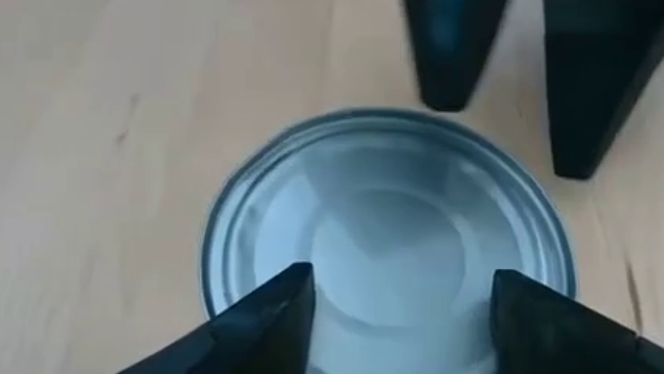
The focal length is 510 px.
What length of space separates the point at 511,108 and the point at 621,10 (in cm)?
4.3

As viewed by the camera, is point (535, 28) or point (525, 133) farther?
point (535, 28)

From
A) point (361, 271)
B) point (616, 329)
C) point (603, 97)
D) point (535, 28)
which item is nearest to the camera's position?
point (616, 329)

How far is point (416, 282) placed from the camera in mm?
106

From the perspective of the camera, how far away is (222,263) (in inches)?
4.13

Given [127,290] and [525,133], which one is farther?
[525,133]

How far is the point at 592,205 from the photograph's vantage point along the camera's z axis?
14.3 cm

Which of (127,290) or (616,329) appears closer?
(616,329)

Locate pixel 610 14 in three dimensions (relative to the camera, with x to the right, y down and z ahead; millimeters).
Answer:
(86, -53, 154)

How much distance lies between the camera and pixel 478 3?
0.318ft

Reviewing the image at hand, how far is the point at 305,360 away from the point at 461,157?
58 millimetres

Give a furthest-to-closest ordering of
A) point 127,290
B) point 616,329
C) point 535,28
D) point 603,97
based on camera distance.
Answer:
point 535,28
point 603,97
point 127,290
point 616,329

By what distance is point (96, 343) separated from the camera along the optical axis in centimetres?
12.2

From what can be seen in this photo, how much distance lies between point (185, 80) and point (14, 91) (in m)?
0.05

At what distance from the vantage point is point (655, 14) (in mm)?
145

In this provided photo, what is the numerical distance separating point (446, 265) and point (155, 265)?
74 mm

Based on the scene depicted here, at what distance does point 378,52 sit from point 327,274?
0.313ft

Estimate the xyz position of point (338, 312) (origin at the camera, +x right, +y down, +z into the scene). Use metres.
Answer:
(0.001, 0.025, 0.102)

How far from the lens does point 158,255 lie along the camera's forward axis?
0.13 metres

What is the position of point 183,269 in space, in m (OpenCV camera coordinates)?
(-0.038, 0.022, 0.132)

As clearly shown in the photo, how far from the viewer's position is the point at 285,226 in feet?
0.36

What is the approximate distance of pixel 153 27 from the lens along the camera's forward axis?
17.8 cm

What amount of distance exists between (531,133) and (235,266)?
4.10 inches
